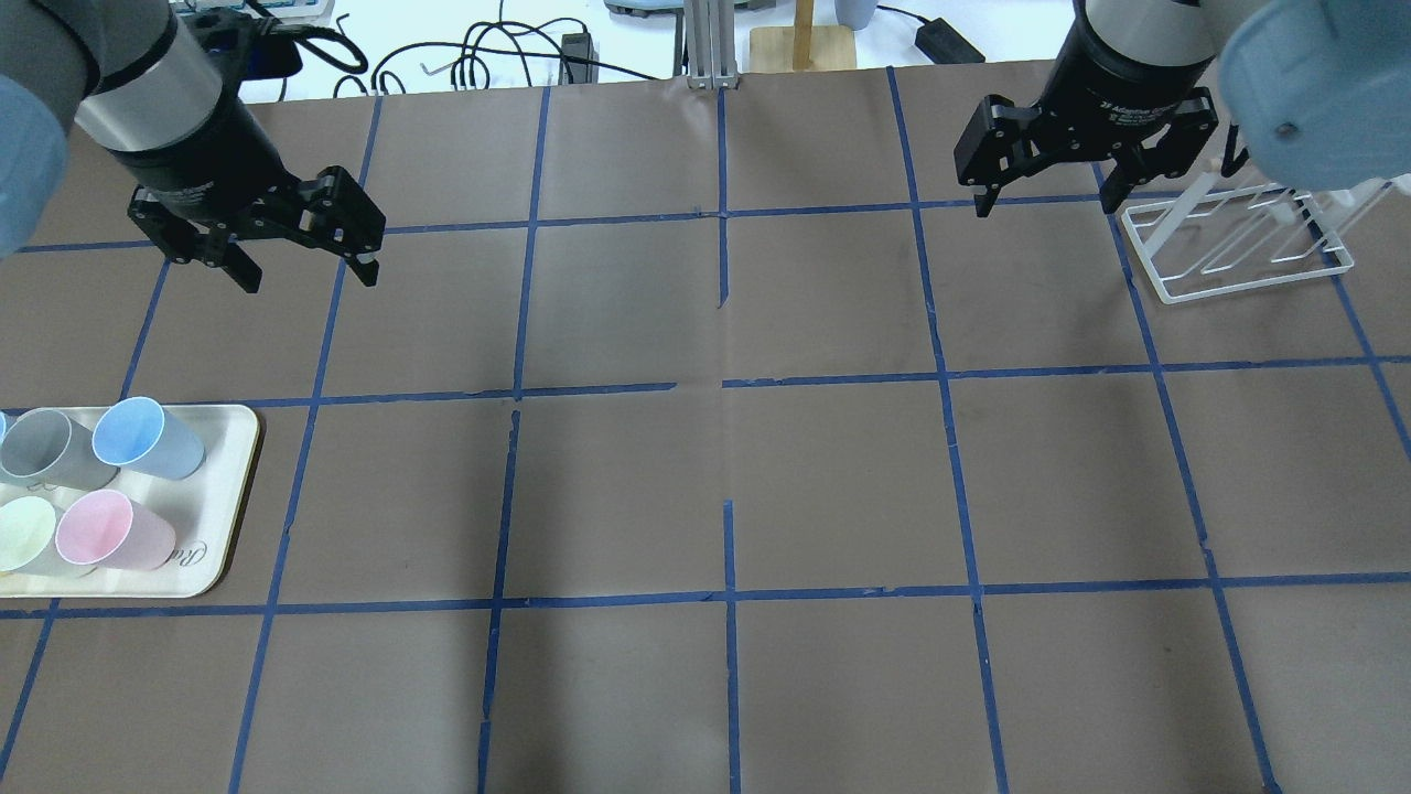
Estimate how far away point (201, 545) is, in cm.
83.6
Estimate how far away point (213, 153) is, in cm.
43.7
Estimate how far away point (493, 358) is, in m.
0.91
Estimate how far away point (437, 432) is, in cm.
87.8
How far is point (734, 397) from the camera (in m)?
0.87
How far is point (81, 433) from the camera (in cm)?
82.7
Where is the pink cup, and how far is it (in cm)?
(110, 528), 81.2 cm
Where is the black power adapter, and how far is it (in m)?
(936, 39), 1.160 m
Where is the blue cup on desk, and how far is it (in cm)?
(855, 14), 117.9 cm
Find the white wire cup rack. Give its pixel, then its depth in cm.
(1195, 246), 91.5 cm
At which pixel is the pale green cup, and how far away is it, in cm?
(28, 525), 80.6 cm
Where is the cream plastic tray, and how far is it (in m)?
(202, 507), 0.857 m
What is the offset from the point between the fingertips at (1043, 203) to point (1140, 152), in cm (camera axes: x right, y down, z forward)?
3.5, -1.7, -6.6
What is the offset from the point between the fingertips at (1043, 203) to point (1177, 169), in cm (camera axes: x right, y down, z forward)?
6.3, -0.8, -6.0
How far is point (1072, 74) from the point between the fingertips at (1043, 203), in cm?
15.4
